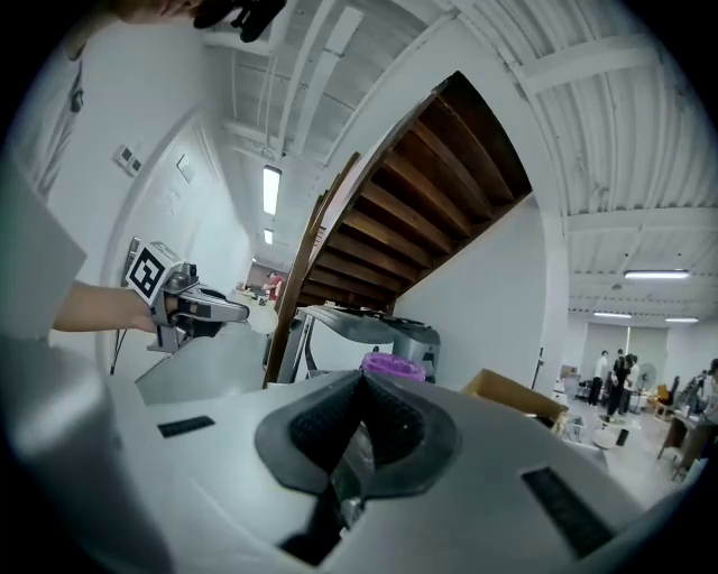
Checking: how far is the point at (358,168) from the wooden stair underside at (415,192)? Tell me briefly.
About 0.51 m.
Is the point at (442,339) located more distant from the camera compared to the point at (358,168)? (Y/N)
Y
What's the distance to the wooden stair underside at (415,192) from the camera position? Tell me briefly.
Roughly 1.18 m.
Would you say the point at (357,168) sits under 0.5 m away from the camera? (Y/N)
N
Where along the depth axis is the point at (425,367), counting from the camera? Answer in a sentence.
It's roughly 1.34 m from the lens.
